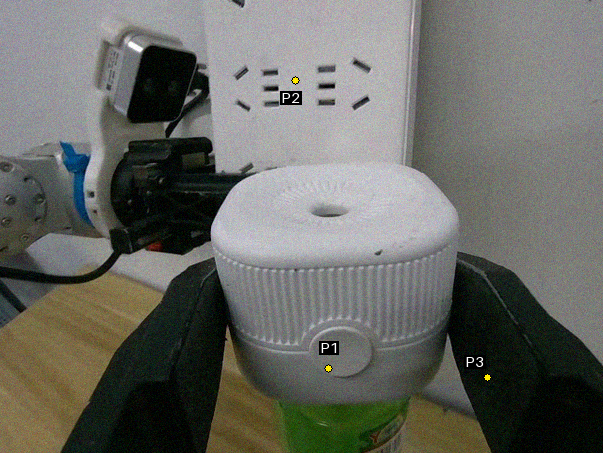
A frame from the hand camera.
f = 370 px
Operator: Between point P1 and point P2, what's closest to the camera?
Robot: Point P1 is the nearer one.
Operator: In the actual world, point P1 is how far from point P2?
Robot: The distance is about 5.4 inches.
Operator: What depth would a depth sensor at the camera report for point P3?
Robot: Close to 2.9 inches.
